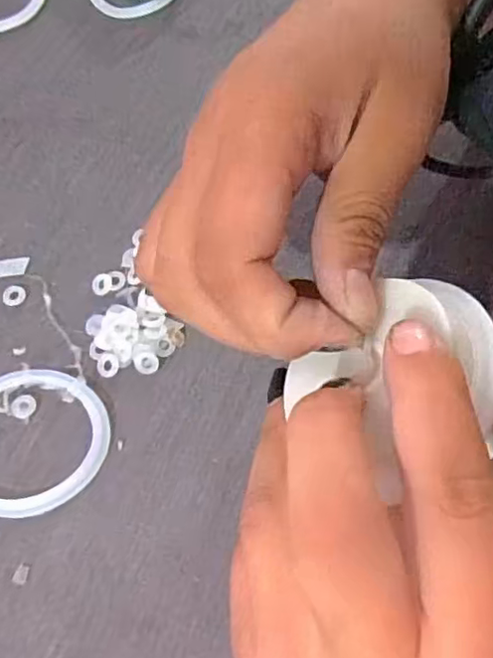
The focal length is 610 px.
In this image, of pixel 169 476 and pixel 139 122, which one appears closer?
pixel 169 476

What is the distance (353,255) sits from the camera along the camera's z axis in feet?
0.474

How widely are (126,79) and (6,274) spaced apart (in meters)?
0.118

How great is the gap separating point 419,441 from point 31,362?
0.172 m

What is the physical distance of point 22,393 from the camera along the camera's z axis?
0.237 m

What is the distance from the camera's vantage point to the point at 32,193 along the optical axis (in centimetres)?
28.1

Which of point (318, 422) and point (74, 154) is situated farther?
point (74, 154)

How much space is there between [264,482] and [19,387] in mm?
128

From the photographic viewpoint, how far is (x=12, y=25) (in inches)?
12.81

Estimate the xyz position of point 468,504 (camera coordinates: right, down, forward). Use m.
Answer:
(0.043, 0.034, 0.115)

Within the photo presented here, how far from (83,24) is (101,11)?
12 millimetres

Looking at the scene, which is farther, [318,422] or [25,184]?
[25,184]

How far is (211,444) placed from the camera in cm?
22.6

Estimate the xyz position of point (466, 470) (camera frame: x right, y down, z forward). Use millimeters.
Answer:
(43, 28, 116)

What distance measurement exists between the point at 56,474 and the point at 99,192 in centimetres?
12.7

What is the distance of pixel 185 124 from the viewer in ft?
0.954

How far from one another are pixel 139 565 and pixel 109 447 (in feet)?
0.143

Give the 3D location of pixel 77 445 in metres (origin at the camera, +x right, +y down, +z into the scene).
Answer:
(-0.062, 0.043, 0.228)

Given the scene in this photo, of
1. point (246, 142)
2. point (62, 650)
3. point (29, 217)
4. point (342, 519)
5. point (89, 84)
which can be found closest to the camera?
point (342, 519)

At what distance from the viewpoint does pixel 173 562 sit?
0.686 feet

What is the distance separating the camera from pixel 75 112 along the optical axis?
0.990 ft

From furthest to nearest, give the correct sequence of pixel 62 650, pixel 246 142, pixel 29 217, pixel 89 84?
pixel 89 84, pixel 29 217, pixel 62 650, pixel 246 142

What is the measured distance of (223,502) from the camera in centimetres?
21.7
